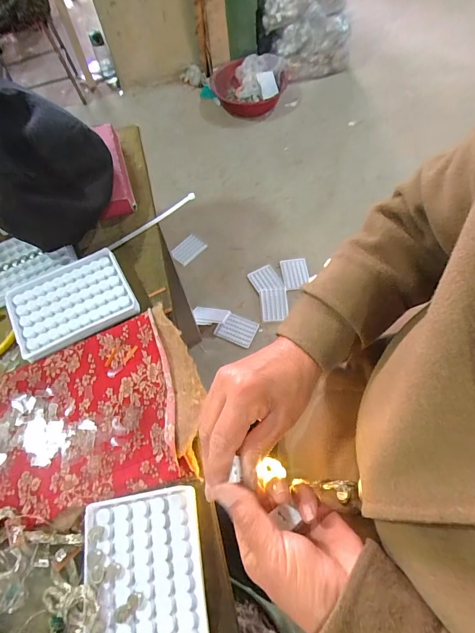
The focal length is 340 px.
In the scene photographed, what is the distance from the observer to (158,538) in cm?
28.8

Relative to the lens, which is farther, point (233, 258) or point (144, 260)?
point (233, 258)

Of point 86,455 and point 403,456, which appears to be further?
point 86,455

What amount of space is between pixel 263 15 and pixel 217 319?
4.509 feet

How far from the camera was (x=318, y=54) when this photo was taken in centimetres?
157.8

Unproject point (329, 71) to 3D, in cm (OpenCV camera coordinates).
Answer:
(44.7, -119.1, 167.8)

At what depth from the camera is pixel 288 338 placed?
0.983 feet

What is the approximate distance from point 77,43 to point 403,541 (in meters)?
2.115

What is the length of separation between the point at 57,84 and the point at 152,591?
2.226 m

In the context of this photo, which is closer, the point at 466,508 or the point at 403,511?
the point at 466,508

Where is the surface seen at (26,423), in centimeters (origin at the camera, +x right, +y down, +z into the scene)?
(-20.7, 10.5, 33.9)

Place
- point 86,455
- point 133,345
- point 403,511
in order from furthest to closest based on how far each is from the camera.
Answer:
point 133,345, point 86,455, point 403,511

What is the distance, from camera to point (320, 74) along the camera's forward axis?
5.546ft

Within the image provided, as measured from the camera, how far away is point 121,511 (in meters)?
0.299

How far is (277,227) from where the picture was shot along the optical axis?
4.410 feet

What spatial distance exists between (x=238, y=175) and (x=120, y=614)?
57.09 inches

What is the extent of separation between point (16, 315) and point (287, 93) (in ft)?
5.623

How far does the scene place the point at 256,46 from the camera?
1.643 metres

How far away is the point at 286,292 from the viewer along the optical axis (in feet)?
3.917

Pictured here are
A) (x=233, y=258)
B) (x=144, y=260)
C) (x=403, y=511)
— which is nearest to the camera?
(x=403, y=511)

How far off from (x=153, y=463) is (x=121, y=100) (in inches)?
79.53

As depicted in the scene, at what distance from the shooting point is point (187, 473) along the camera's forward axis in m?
0.319

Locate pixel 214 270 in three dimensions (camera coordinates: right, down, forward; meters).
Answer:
(-0.083, -0.168, 1.252)
